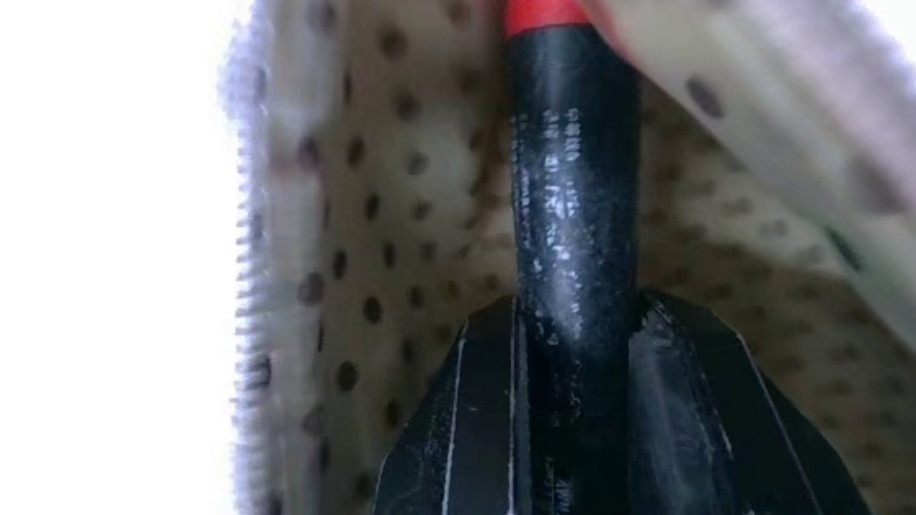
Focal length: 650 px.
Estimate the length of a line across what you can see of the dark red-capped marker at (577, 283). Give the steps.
Actual size ≈ 1.5 cm
Edges: (520, 286), (634, 281)
Size in the image = sqrt((634 - 520)^2 + (286 - 281)^2) = 114 px
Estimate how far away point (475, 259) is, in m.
0.10
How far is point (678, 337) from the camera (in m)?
0.08
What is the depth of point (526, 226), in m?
0.08
